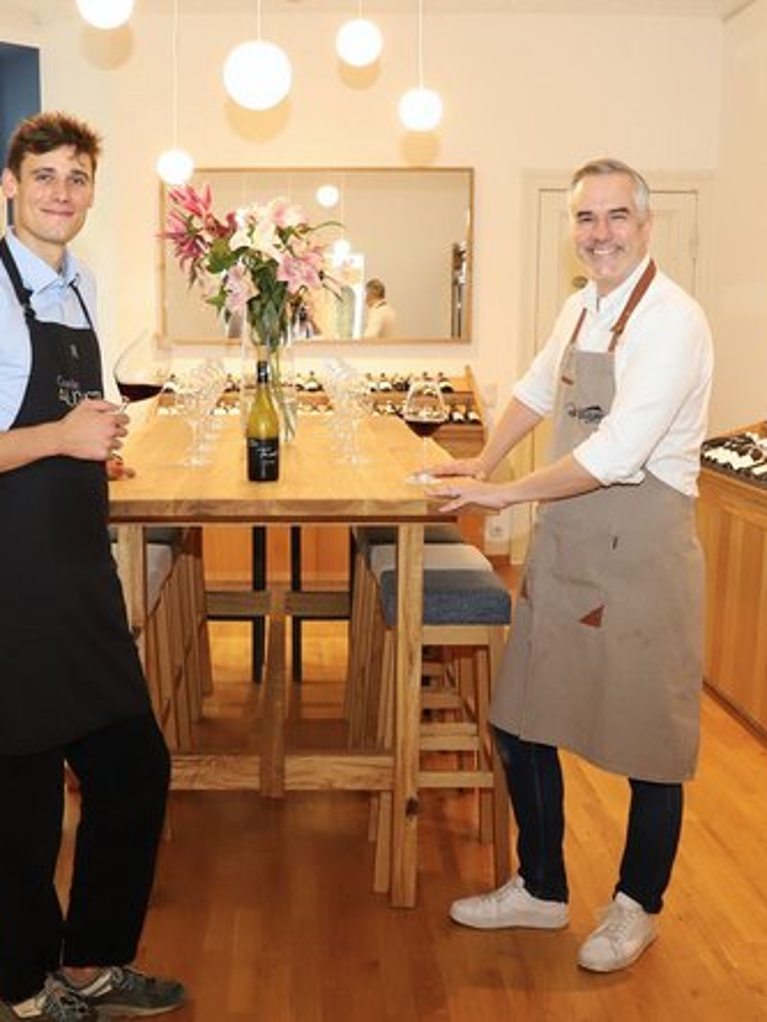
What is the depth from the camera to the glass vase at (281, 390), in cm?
319.3
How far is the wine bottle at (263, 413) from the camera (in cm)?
300.0
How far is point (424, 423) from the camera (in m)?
3.691
